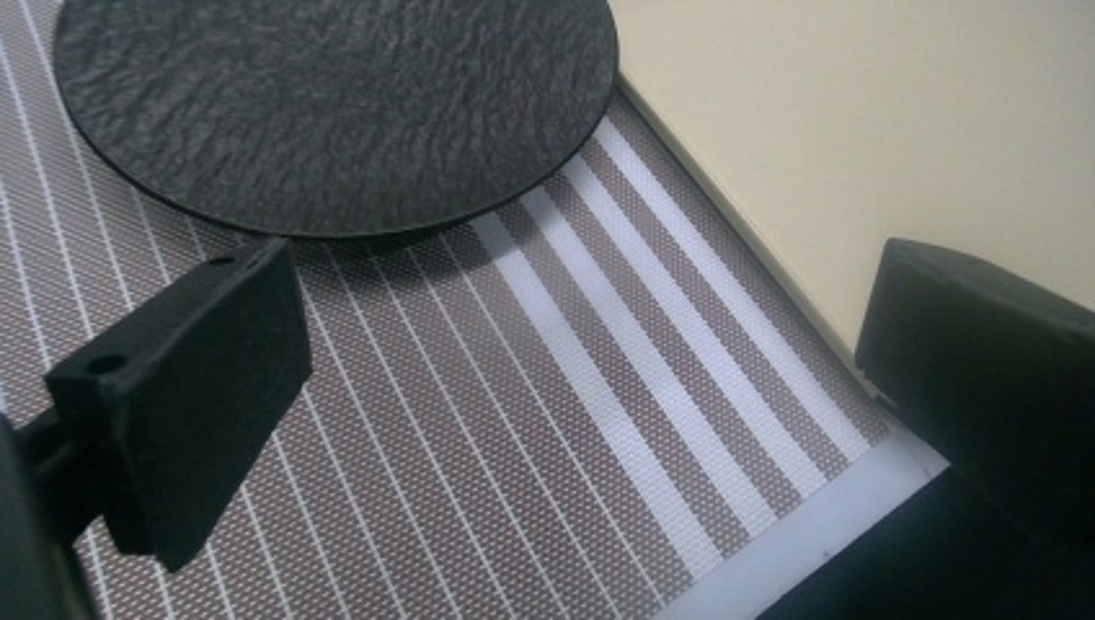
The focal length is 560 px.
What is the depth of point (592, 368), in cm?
19.1
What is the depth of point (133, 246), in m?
0.19
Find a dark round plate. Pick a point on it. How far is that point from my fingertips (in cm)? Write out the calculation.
Where the fingertips would meet: pixel (572, 286), depth ≈ 10.8 cm
Dark round plate: pixel (329, 120), depth ≈ 21.3 cm
Ahead = object depth - fingertip depth = 21.3 - 10.8 = 10.5 cm
Right of the fingertips ≈ -8.8 cm
Down from the fingertips ≈ -6.8 cm
Distance = √(ahead² + right² + down²) = √(10.5² + (-8.8)² + (-6.8)²) = 15.3 cm
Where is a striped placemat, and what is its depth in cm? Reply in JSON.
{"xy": [579, 404], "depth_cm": 18.5}
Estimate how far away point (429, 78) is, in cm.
22.9
